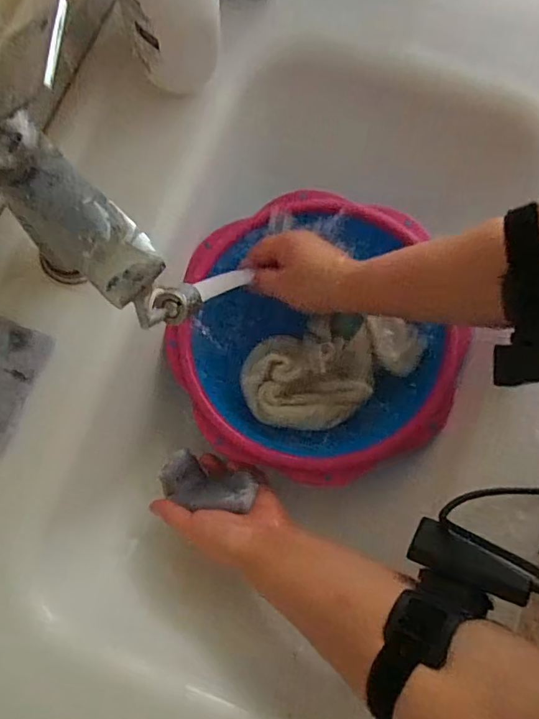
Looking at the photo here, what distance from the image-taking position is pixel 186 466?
443mm

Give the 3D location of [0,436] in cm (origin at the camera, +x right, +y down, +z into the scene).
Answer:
(-20.9, 6.3, 36.8)

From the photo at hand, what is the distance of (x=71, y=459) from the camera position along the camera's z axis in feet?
1.372

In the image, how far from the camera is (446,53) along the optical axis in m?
0.553

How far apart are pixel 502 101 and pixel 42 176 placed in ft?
1.393

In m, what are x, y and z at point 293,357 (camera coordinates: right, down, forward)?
(0.019, 0.003, 0.468)

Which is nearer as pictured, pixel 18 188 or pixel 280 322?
pixel 18 188

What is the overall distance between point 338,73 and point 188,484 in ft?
1.323

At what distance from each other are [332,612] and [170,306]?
8.81 inches

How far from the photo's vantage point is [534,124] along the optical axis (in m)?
0.509

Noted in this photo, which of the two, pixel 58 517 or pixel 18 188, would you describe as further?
pixel 58 517

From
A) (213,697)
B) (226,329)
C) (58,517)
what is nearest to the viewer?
(213,697)

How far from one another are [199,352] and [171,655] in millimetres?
253

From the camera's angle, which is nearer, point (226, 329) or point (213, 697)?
point (213, 697)

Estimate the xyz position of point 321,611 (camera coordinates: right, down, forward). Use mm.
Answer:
(32, 170, 317)

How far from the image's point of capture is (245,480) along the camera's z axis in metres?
0.442

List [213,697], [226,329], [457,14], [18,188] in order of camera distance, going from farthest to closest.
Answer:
[457,14]
[226,329]
[213,697]
[18,188]

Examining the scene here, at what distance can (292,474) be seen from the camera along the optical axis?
0.433 meters

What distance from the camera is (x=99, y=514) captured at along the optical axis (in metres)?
0.410

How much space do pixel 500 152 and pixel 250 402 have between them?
35.6cm

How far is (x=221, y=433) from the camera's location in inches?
17.35

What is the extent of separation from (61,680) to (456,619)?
0.266 metres

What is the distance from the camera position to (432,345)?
46.2 centimetres
